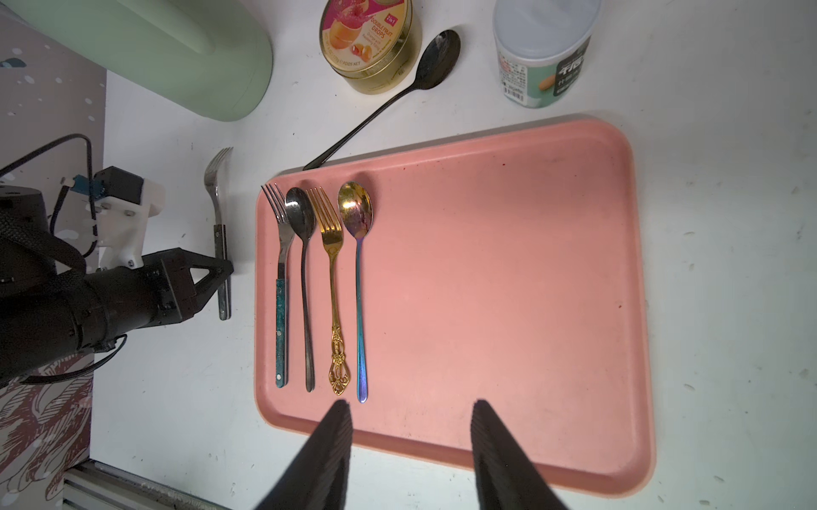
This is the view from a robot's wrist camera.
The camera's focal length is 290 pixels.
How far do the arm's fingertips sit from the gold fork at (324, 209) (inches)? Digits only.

10.0

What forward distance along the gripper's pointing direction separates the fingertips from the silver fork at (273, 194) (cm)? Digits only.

26.7

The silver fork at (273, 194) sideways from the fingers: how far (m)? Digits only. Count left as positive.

0.163

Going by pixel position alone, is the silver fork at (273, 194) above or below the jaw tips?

above

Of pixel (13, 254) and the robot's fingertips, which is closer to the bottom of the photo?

the robot's fingertips

